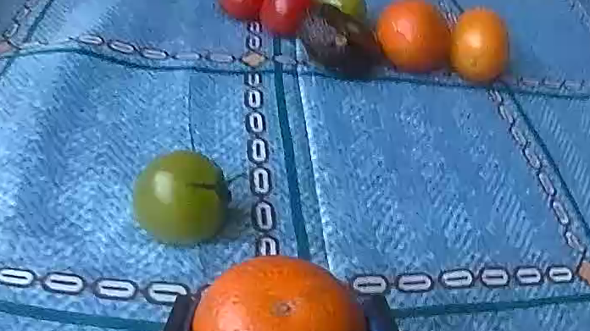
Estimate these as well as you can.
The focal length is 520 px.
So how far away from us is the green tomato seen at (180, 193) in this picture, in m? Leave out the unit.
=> 0.151
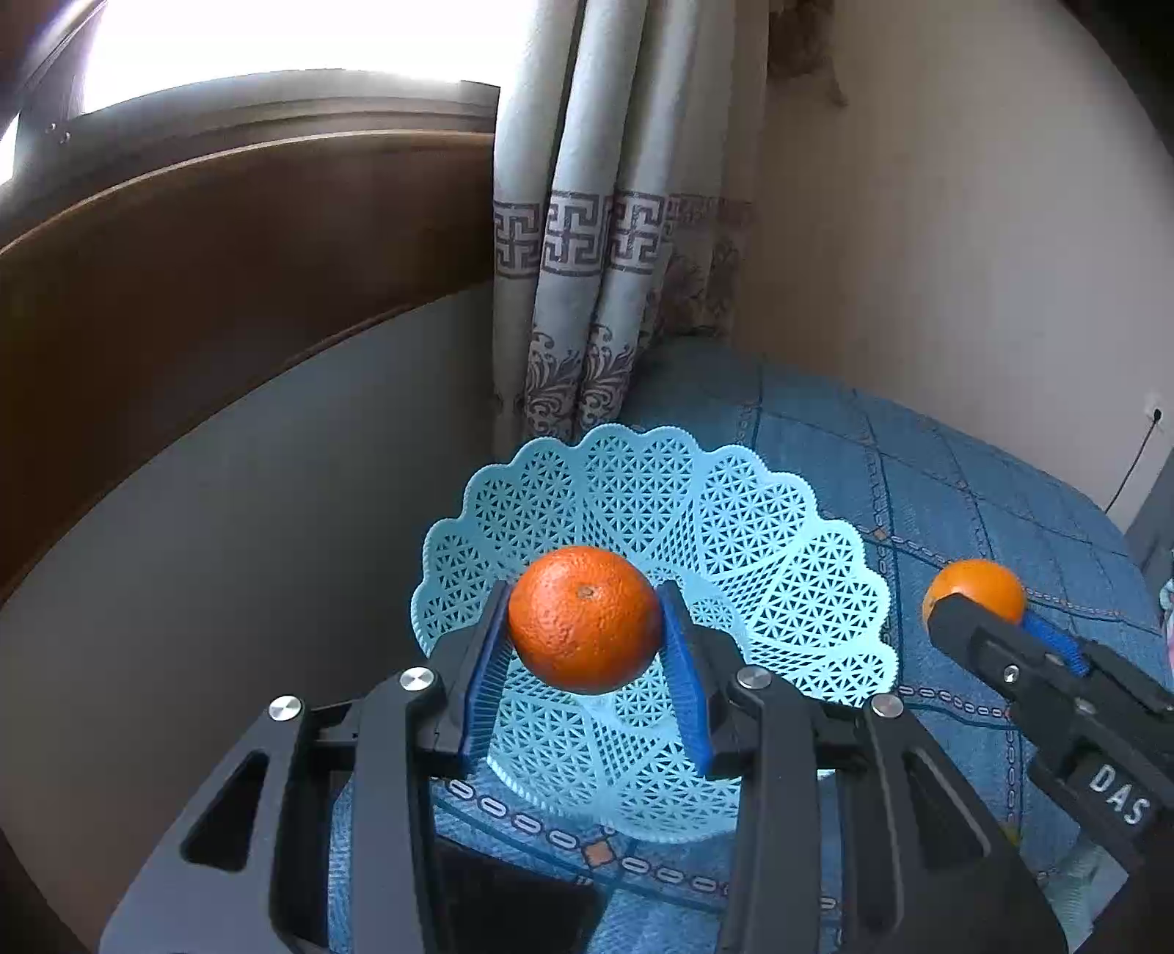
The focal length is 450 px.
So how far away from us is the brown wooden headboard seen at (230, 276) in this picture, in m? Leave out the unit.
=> 0.137
